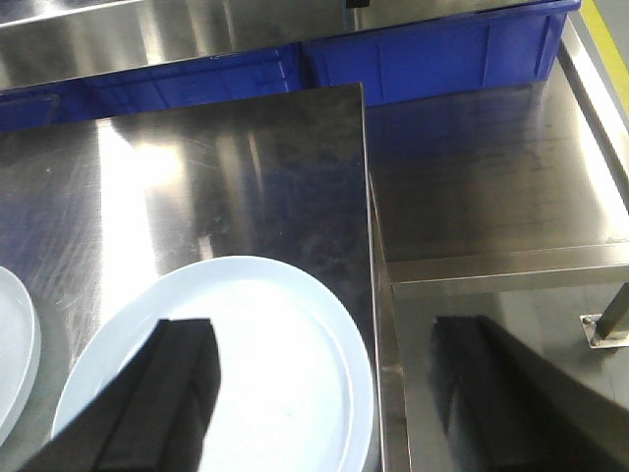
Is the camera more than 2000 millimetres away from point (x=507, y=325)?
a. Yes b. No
b. No
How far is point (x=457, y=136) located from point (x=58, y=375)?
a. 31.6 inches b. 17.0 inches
a. 31.6 inches
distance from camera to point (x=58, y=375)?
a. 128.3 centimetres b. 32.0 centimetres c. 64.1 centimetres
b. 32.0 centimetres
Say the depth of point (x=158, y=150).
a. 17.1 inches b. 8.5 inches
a. 17.1 inches
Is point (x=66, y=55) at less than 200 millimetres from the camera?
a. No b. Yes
a. No
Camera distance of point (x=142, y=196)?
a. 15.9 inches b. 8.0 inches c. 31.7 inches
a. 15.9 inches
